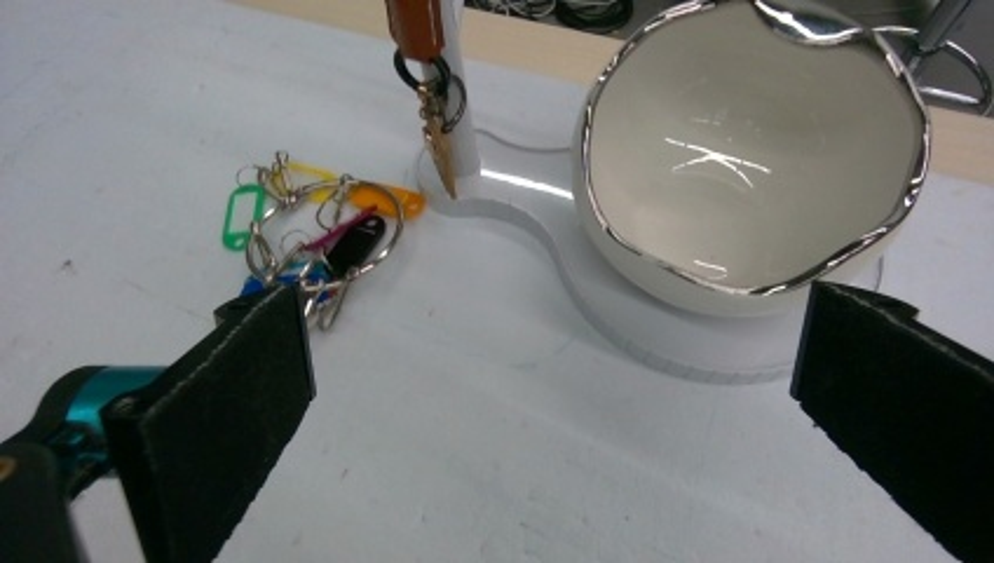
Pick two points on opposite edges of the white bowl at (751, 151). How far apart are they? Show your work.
Real size ~ 12.4 cm
Edges: (581, 123), (915, 197)
Apparent size = sqrt((915 - 581)**2 + (197 - 123)**2) = 342 px
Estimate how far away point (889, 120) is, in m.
0.20
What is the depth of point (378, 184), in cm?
31.4
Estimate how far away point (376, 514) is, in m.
0.23
